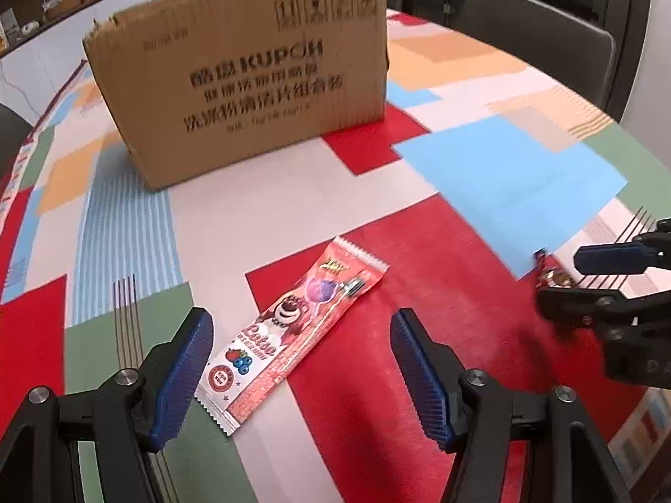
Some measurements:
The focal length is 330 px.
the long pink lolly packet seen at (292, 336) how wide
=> ~33 mm
